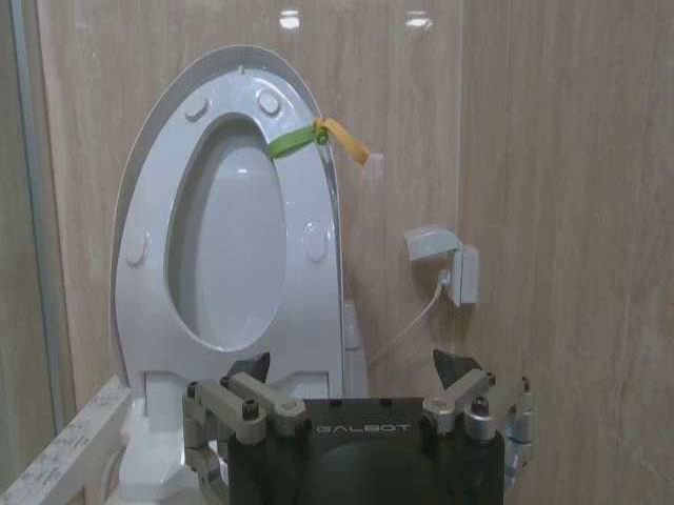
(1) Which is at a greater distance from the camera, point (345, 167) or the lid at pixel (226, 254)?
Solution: Point (345, 167).
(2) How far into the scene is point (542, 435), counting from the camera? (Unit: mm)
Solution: 509 mm.
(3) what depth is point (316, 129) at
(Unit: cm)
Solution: 55.6 cm.
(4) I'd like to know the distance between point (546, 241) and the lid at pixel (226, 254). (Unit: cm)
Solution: 52.3 cm.
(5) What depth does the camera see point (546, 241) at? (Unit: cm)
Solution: 49.8 cm.
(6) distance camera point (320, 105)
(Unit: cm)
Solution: 86.6 cm.
